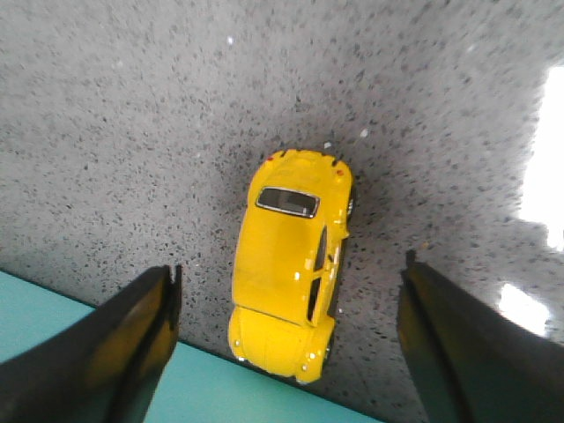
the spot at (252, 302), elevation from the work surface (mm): 43
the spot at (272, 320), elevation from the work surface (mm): 41
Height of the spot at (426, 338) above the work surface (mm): 99
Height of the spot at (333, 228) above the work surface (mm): 28
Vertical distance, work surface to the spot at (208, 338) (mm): 0
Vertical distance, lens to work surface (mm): 198
